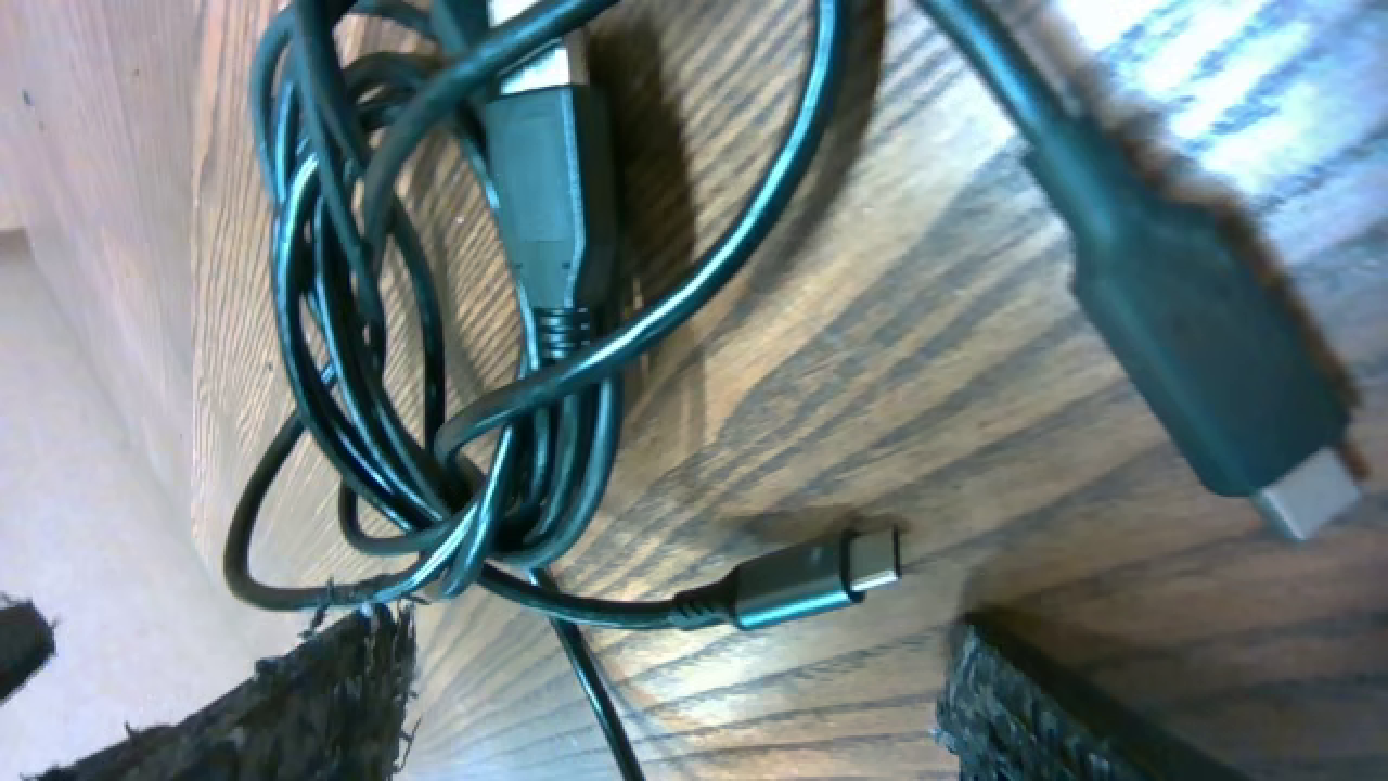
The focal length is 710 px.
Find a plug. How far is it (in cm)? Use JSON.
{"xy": [1198, 326], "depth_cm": 6.2}
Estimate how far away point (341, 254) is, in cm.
13.8
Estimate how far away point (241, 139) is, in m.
0.218
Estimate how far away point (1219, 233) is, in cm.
6.2
